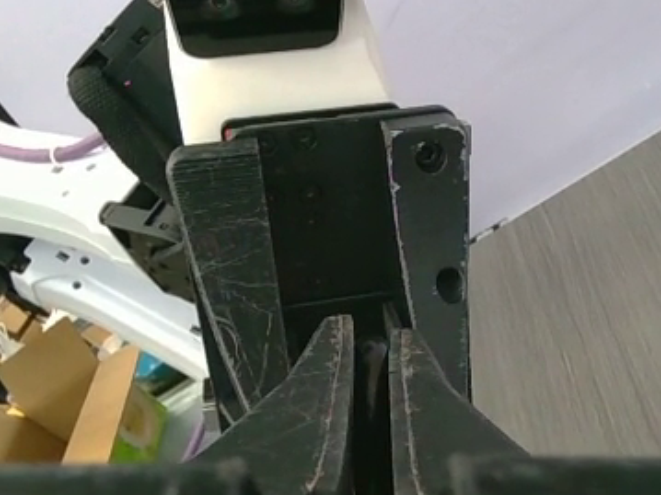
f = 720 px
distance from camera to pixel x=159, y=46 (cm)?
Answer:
25 cm from the camera.
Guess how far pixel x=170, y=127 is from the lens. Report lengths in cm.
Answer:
26 cm or so.
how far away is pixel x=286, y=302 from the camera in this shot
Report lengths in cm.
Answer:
Close to 19 cm.
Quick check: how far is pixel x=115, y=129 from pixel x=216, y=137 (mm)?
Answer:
Estimated: 86 mm.
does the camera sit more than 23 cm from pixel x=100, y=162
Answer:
yes
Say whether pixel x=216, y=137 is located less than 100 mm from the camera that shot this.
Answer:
no
